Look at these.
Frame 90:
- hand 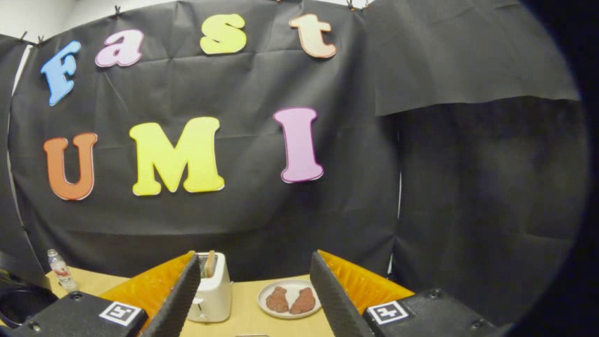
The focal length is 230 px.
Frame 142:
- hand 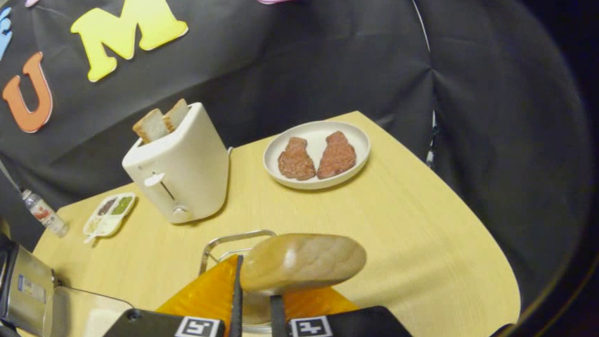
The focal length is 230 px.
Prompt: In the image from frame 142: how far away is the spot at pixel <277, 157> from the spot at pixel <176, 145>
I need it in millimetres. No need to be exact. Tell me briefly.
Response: Roughly 210 millimeters in a straight line.

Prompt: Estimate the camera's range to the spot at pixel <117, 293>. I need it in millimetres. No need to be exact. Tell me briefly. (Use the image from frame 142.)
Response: Around 226 millimeters.

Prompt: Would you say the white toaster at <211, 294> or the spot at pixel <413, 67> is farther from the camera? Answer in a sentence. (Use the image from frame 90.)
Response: The spot at pixel <413, 67> is further.

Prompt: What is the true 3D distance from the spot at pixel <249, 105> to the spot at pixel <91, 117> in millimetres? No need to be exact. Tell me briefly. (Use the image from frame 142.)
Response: About 519 millimeters apart.

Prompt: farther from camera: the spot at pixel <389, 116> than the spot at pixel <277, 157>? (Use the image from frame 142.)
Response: Yes.

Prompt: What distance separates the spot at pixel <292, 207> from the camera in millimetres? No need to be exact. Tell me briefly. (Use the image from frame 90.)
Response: Somewhere near 859 millimeters.

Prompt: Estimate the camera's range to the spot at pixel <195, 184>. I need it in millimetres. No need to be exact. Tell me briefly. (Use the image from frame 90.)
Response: Maybe 760 millimeters.

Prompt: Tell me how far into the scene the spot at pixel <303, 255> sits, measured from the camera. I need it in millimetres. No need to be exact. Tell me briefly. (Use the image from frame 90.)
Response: Estimated at 872 millimeters.

